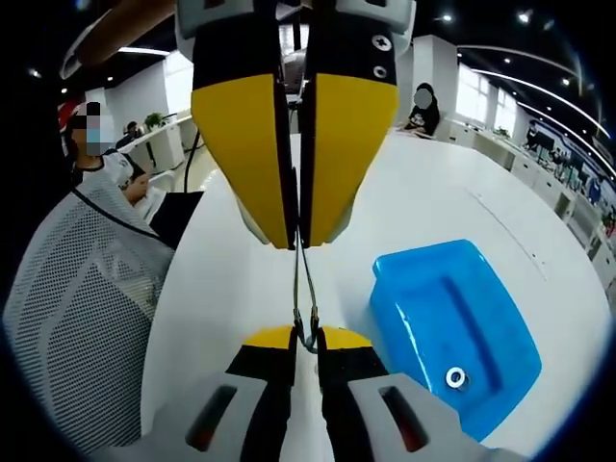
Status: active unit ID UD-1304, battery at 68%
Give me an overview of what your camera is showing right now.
Two pairs of yellow, black and grey gripper fingers, one reaching down from the top and one up from the bottom, meet around a thin wire-like metal item above a white table. A blue plastic bin with a small metal ring in it sits to the right. Behind the table is an office with desks, bright windows and a couple of seated people whose faces are obscured.

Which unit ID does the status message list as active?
The active unit ID is UD-1304.

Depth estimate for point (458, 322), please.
around 14.9 centimeters

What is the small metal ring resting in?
It is resting in the blue plastic bin.

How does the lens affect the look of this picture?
The wide-angle lens bends straight lines into curves and leaves the corners dark.

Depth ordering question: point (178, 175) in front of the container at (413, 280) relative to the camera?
nope

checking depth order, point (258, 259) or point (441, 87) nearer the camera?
point (258, 259)

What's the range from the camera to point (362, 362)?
around 6.9 centimeters

